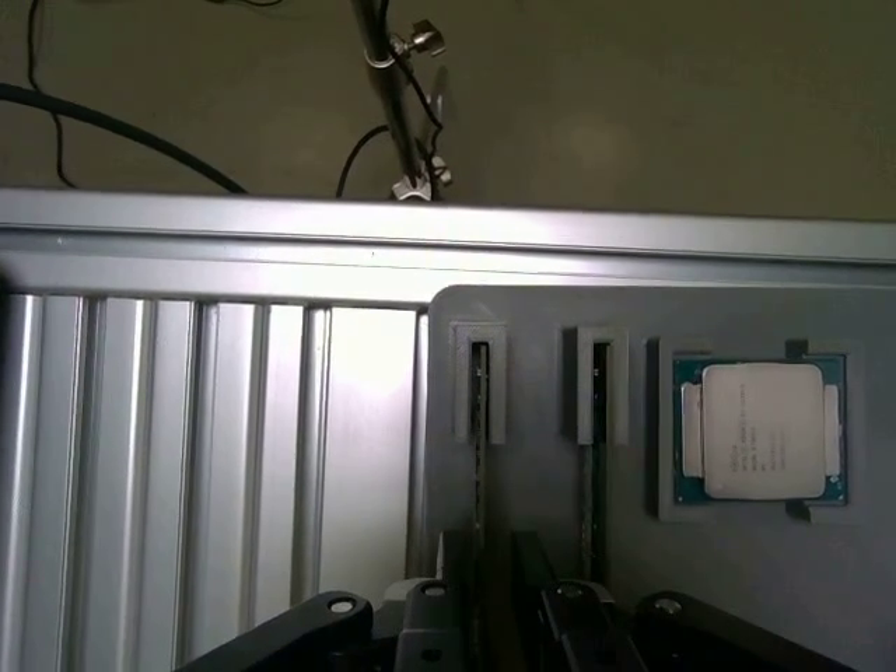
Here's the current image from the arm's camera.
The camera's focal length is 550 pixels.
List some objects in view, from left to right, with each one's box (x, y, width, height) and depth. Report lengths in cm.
1. metal stand pole: [351, 0, 76, 186]; 39.3 cm
2. gray plastic tray: [426, 287, 470, 384]; 18.2 cm

